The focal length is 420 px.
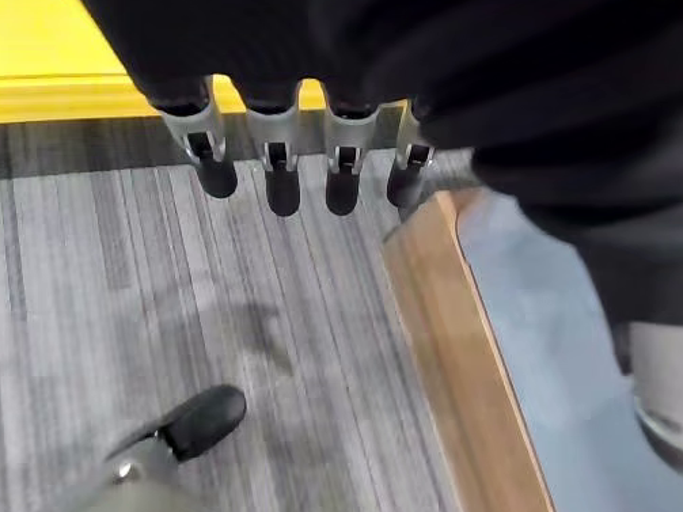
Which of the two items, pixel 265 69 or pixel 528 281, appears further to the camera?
pixel 528 281

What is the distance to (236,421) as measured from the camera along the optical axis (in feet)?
1.65

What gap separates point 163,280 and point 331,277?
230 mm

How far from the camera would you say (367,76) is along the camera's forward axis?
69mm

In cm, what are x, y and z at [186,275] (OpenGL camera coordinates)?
(-20.8, -2.6, -56.0)

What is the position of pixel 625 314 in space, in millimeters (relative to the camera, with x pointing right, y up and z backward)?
(51, -11, -79)

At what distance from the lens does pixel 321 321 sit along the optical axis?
585 mm

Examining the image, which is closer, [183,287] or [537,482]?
[537,482]

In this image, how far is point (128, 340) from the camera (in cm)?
51.1

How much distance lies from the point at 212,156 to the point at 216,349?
43.3 centimetres

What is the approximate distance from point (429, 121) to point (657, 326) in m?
0.05

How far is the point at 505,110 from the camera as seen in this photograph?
0.06 m

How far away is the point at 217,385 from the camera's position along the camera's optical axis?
20.40 inches

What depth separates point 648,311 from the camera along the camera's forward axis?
0.252 feet

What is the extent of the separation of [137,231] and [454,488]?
541 millimetres

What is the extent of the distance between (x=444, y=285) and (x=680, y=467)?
40.9 centimetres

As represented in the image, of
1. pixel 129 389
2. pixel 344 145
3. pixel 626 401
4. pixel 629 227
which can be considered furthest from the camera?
pixel 129 389

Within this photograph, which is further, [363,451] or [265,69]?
[363,451]

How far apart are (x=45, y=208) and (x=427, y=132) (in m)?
0.61

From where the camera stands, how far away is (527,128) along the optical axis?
0.06 m

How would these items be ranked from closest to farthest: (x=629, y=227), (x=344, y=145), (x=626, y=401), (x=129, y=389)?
(x=629, y=227), (x=344, y=145), (x=626, y=401), (x=129, y=389)

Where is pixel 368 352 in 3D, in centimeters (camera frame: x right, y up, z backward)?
(3.8, -13.6, -58.6)

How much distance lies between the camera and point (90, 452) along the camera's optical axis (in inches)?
17.88
